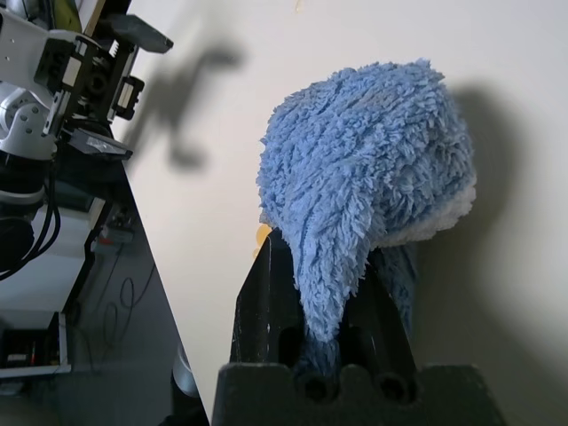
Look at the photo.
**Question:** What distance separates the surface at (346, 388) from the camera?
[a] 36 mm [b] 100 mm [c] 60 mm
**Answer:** c

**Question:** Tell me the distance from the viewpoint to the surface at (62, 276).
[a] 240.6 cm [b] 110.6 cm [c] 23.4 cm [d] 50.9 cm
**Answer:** a

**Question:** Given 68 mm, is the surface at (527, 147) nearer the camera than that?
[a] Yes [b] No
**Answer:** b

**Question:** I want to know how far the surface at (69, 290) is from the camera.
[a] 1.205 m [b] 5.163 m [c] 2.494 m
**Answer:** c

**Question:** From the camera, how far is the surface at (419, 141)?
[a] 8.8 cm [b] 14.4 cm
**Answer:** a

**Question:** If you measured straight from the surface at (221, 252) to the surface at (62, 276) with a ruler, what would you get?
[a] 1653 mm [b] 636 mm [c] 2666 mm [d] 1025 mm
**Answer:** c

